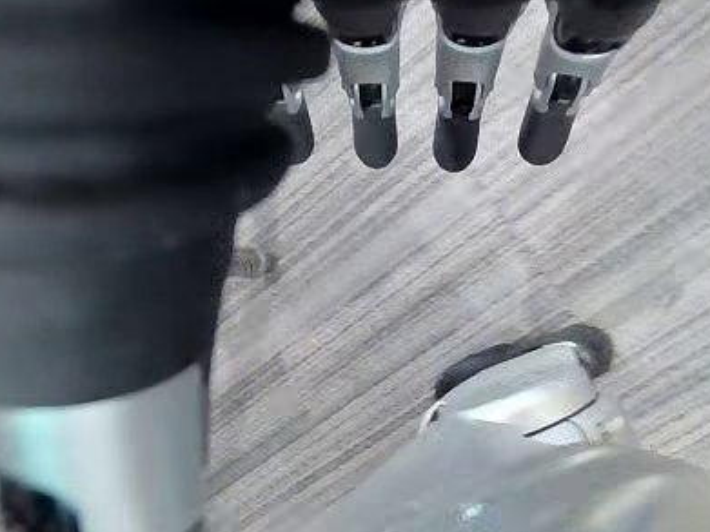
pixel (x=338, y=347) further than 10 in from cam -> yes
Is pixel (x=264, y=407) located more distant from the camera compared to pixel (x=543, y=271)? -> yes
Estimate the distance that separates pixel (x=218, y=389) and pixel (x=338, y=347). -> My estimate is 7.1 in.
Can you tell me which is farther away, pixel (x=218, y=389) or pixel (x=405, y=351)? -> Pixel (x=218, y=389) is further away.
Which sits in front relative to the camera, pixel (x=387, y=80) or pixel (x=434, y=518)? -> Pixel (x=387, y=80) is closer to the camera.
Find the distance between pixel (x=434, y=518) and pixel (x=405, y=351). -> It comes to 17.9 in.
